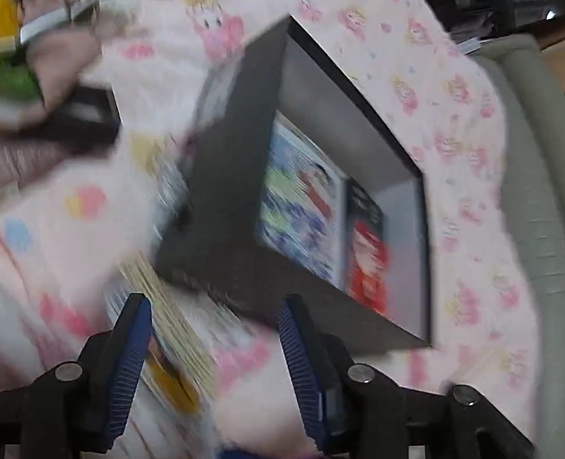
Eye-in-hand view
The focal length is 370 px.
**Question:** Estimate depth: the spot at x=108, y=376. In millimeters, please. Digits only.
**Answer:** 73

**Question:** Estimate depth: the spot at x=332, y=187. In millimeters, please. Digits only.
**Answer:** 396

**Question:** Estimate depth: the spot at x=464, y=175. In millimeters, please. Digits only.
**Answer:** 821

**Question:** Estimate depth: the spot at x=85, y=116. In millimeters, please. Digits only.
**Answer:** 202

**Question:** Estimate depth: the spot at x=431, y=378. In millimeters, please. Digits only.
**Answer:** 481

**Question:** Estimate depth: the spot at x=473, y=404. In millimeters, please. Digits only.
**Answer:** 68

